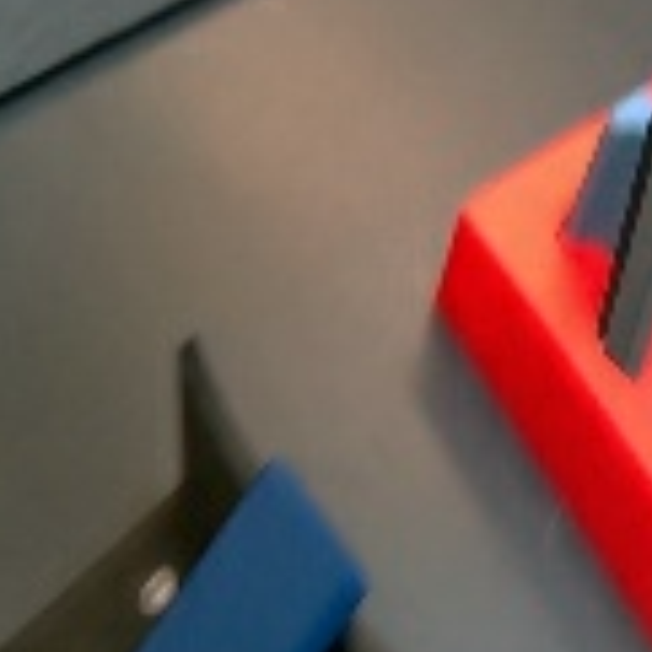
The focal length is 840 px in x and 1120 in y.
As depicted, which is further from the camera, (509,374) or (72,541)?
(509,374)

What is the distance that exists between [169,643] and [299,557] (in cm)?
4.3

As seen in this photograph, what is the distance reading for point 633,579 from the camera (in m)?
0.312

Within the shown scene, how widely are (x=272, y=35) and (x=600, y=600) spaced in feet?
0.854

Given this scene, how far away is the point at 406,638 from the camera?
30.5cm

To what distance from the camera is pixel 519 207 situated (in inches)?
13.15

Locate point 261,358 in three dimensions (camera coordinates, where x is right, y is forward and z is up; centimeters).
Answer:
(-2.6, 34.8, -1.0)

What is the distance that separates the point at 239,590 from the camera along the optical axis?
241 mm

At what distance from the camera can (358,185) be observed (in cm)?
39.5

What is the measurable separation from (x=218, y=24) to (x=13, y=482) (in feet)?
0.671

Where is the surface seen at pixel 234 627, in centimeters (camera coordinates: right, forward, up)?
(-2.5, 24.0, -6.3)

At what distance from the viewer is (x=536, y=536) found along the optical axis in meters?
0.327

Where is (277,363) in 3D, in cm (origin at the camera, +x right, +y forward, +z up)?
(-1.9, 34.9, -1.1)

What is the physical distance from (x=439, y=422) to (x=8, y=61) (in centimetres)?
22.7

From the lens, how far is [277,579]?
0.778 ft

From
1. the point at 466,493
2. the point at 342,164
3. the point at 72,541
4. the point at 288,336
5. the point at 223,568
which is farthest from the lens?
the point at 342,164

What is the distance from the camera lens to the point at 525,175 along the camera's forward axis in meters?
0.342

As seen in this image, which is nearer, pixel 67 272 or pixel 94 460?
pixel 94 460

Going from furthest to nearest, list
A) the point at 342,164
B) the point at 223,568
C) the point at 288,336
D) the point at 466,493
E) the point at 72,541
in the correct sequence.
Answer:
the point at 342,164 > the point at 288,336 > the point at 466,493 > the point at 72,541 > the point at 223,568

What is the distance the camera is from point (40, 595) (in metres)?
0.298

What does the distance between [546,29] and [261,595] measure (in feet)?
1.062

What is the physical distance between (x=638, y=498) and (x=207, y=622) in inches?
6.06

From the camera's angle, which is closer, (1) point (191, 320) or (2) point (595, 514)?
(2) point (595, 514)
